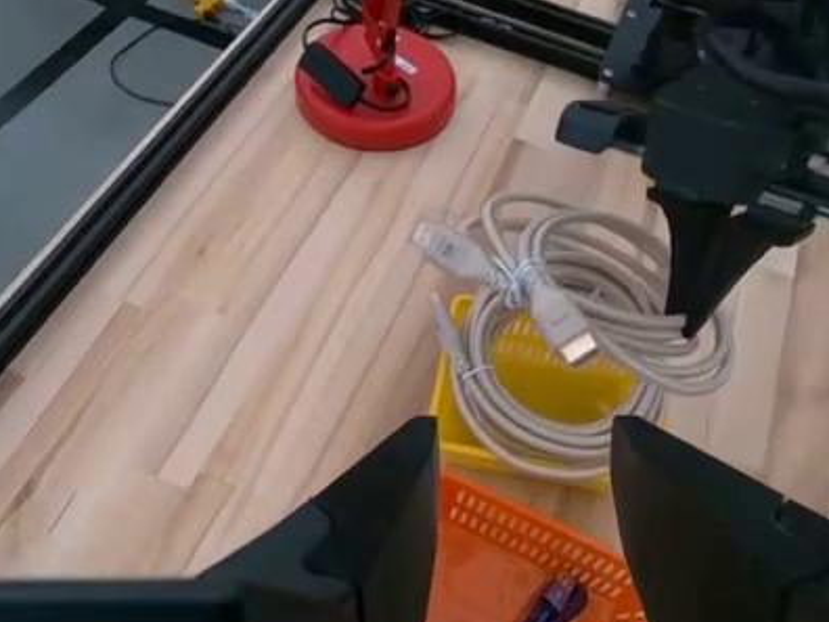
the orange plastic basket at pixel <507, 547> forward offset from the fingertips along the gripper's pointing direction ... 26 cm
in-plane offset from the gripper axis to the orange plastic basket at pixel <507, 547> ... 1 cm to the right; 22 cm down
